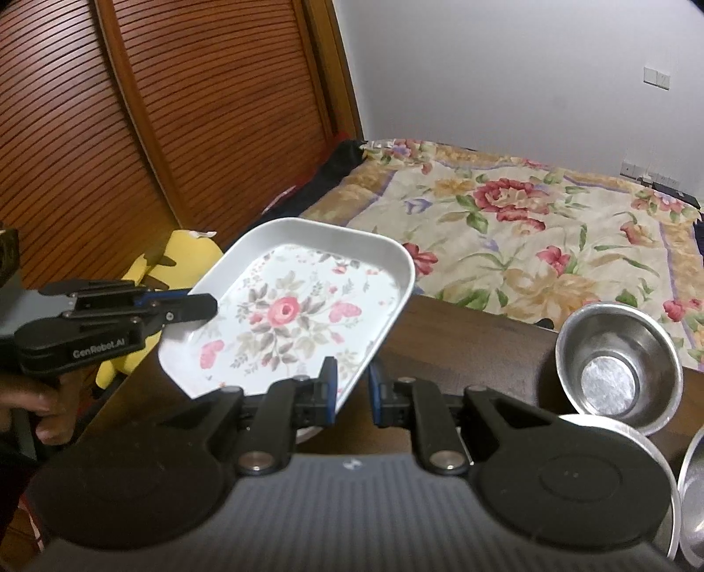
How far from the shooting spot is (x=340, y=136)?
4.037 ft

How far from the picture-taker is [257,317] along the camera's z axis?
0.651 ft

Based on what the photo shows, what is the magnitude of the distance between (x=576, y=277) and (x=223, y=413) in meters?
0.828

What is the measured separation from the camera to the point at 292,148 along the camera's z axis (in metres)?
1.101

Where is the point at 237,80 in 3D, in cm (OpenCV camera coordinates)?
(-36.2, -64.0, 80.7)

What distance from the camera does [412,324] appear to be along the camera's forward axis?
32.7 centimetres

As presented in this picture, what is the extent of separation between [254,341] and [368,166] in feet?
3.612

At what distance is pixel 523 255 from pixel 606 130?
53.87 inches

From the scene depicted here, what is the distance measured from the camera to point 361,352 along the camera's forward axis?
16.7 centimetres

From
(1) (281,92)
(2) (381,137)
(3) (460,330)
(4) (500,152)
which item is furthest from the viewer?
(2) (381,137)

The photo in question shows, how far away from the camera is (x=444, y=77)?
1.615 metres

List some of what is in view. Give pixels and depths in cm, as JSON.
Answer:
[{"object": "floral plate", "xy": [299, 308], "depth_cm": 19.5}]

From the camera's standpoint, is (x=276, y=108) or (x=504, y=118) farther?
(x=504, y=118)

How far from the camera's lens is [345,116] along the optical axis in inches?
78.78

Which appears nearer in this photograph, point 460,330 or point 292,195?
point 460,330

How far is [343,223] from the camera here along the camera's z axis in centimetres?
96.5

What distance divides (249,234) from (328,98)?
1148mm

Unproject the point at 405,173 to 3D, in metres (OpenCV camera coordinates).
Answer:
(0.183, -0.422, 1.138)
